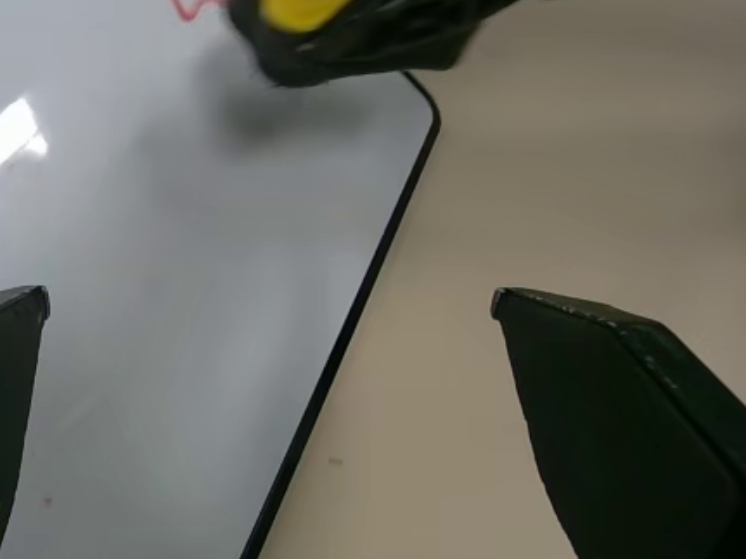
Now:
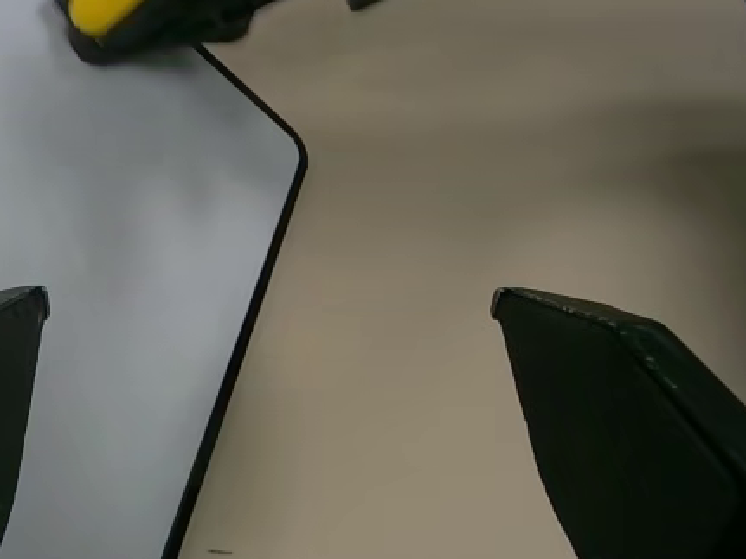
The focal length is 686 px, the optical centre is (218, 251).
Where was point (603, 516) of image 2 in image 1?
on the gripper
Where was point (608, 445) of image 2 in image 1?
on the gripper
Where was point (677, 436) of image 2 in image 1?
on the gripper
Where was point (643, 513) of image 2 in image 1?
on the gripper
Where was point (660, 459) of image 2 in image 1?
on the gripper
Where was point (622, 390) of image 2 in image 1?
on the gripper
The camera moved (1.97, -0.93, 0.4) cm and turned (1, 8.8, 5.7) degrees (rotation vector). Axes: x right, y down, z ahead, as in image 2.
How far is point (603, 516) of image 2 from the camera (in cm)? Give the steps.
Match in image 1: it moves with the camera, so can't triangulate
Depth by eye: about 7.7 cm
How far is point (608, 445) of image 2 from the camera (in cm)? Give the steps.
Match in image 1: it moves with the camera, so can't triangulate
Depth by eye: about 7.6 cm
